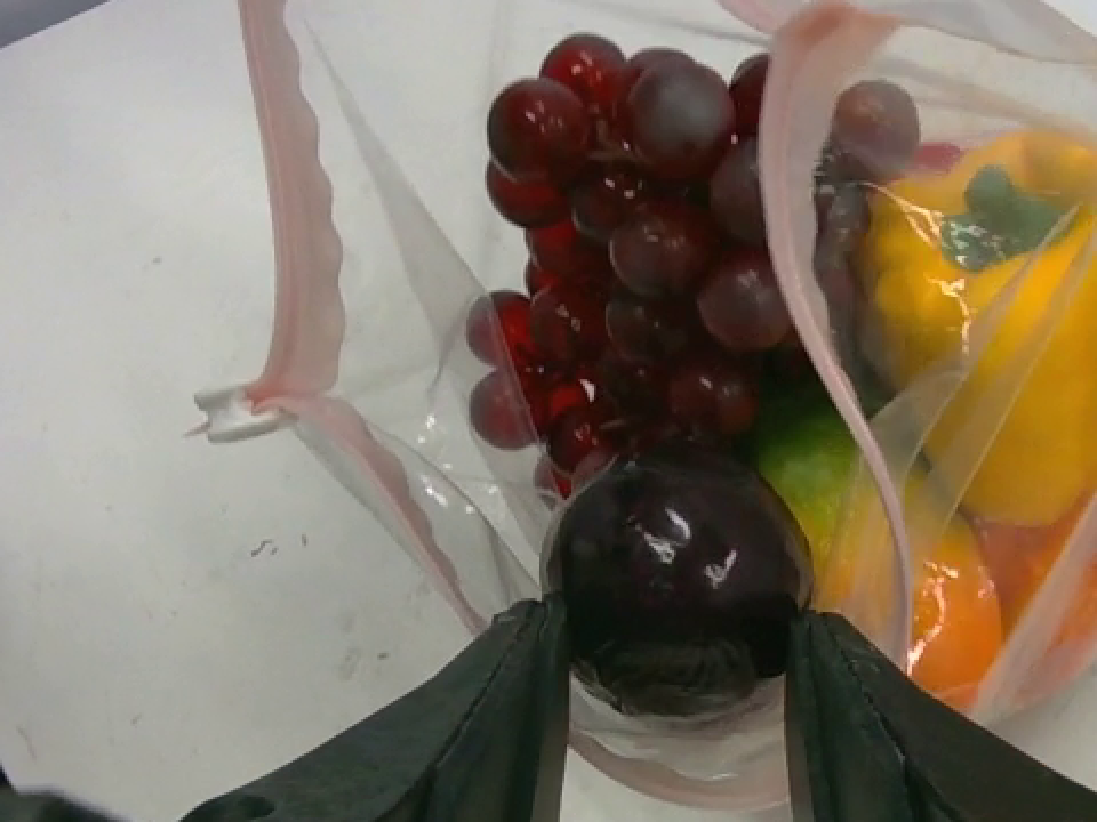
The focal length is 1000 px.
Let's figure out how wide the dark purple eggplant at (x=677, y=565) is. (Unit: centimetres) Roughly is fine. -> I'd put it at 4 cm.
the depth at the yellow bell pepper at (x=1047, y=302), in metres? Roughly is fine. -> 0.20 m.
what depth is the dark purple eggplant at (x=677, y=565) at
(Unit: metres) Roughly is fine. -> The depth is 0.13 m.
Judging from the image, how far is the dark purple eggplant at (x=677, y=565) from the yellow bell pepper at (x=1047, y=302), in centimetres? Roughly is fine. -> Straight line: 11 cm.
